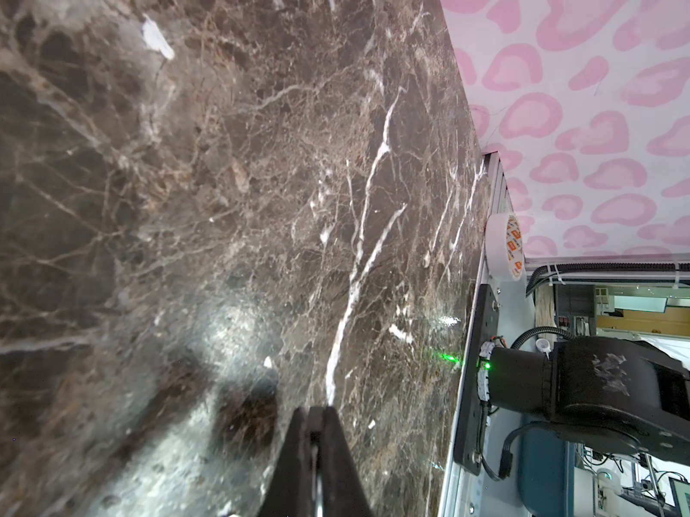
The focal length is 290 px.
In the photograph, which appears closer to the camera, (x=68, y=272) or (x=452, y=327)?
(x=68, y=272)

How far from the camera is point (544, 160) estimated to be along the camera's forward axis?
0.49 metres

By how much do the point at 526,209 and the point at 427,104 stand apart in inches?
15.74

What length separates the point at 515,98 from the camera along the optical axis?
43.1 centimetres

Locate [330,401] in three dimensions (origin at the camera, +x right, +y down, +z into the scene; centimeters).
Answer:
(-0.9, 7.3, 15.7)

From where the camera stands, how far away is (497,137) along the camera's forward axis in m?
0.48

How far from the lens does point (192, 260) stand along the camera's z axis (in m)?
0.10

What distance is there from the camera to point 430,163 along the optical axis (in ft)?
0.90

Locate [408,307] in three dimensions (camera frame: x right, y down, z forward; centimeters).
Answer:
(4.8, 3.6, 23.4)

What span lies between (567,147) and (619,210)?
5.93 inches

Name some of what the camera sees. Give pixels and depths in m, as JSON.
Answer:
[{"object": "tape roll", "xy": [508, 246], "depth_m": 0.450}]

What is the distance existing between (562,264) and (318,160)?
65.4cm

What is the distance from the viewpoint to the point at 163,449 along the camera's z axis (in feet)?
0.29

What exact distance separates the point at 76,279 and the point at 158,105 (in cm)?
5.7

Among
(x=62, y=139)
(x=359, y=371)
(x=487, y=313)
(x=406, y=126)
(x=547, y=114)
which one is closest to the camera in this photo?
(x=62, y=139)

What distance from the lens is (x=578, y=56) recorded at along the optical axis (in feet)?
1.24

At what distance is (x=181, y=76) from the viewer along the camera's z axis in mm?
96

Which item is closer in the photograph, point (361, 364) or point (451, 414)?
point (361, 364)
